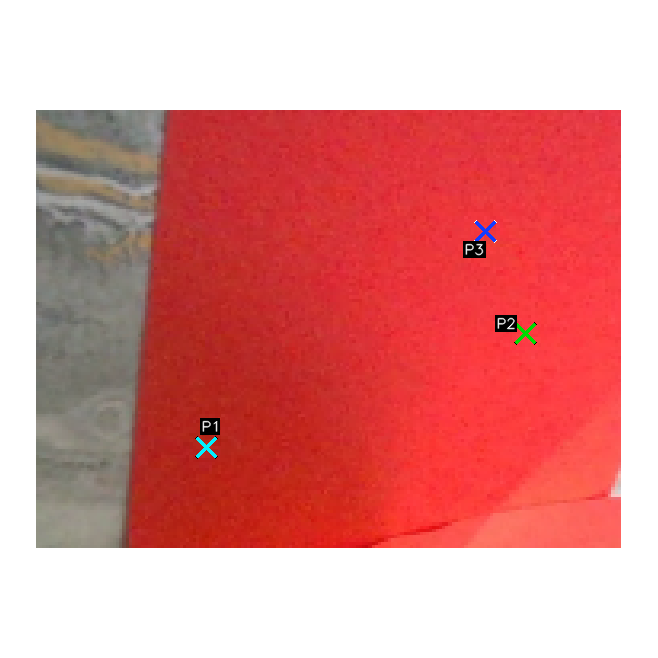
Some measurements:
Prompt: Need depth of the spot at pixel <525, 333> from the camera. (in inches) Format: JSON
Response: {"answer_in": 4}

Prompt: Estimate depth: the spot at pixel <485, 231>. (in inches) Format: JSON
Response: {"answer_in": 3}

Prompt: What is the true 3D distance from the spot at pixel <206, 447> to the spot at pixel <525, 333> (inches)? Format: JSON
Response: {"answer_in": 2}

